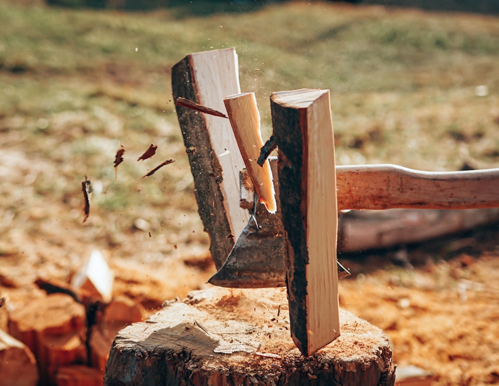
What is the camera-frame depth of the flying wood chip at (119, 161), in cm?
151.8
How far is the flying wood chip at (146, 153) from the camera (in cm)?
150.2
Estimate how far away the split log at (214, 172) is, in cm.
151.4
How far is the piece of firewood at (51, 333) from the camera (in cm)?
162.0
